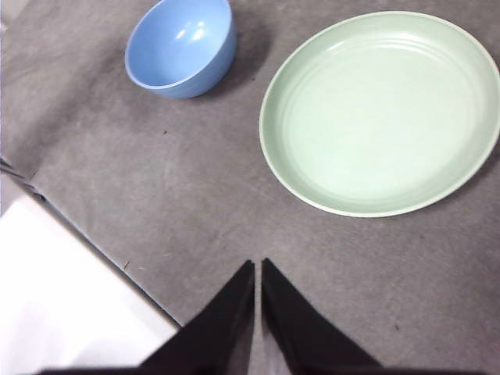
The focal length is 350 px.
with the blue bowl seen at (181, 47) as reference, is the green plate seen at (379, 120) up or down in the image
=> Down
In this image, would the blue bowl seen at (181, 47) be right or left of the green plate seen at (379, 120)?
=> Left
